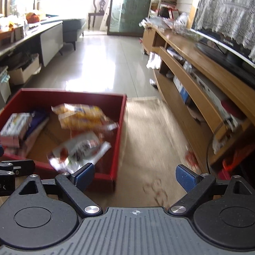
depth at the white snack bag at (79, 151) (centimeters) = 20
depth of the spot at (83, 125) (centimeters) = 22
distance from the white snack bag at (79, 151) to the red box at (117, 137) (centimeters) = 6
the red box at (117, 137) depth (from camera) (centimeters) = 22
